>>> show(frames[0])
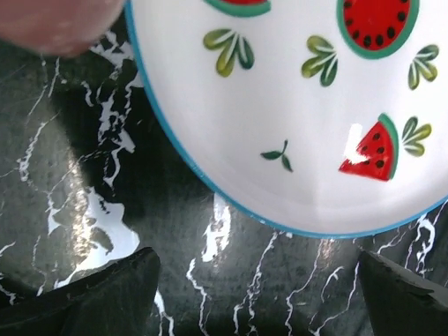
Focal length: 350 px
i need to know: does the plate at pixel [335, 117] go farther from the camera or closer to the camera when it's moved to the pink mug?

Closer.

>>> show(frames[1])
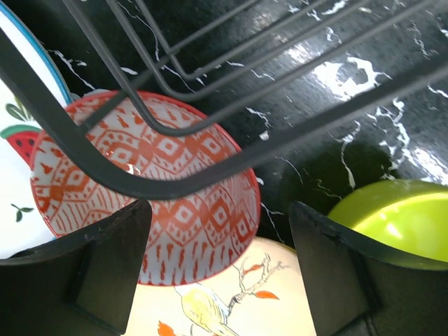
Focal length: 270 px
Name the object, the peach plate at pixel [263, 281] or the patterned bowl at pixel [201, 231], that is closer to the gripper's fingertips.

The patterned bowl.

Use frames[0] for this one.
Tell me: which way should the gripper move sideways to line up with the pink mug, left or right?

Left.

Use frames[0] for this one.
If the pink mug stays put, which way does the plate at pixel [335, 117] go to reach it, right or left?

Left.

